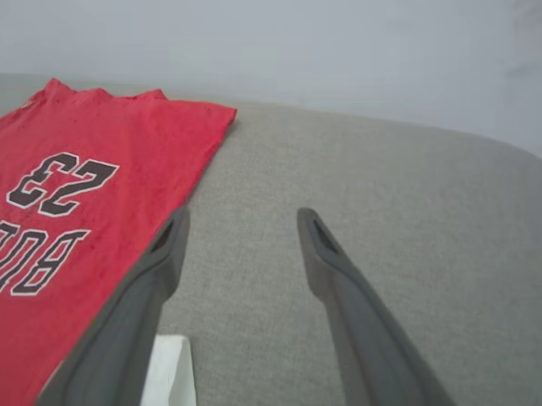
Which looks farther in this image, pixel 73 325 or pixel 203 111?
pixel 203 111

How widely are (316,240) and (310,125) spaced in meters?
0.30

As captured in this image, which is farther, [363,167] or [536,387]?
[363,167]

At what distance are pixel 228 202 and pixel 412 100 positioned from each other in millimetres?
455

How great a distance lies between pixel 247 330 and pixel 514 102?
0.60 m

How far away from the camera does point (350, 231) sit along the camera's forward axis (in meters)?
0.26

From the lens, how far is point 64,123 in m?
0.34

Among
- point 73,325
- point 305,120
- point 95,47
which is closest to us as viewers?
point 73,325

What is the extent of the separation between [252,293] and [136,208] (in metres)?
0.14

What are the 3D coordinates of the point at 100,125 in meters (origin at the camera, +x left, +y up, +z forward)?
(0.228, 0.104, 0.342)

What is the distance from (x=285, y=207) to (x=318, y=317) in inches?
4.05

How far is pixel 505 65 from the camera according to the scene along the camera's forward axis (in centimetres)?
46.5

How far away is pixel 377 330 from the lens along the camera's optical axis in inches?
2.63

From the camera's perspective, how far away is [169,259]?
7.8 cm

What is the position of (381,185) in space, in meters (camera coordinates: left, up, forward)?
(-0.112, 0.018, 0.297)

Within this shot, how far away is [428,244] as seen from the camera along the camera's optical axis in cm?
25.4

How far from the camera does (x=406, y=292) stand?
0.23 m

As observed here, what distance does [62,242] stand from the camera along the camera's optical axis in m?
0.23

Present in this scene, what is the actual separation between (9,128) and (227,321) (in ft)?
1.31

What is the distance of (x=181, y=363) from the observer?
0.17m

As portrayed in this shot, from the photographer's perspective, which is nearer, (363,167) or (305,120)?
(363,167)

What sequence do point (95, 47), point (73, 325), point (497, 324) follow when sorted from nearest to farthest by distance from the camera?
1. point (73, 325)
2. point (497, 324)
3. point (95, 47)

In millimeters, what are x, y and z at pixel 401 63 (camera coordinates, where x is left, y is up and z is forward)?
(-226, 244, 498)
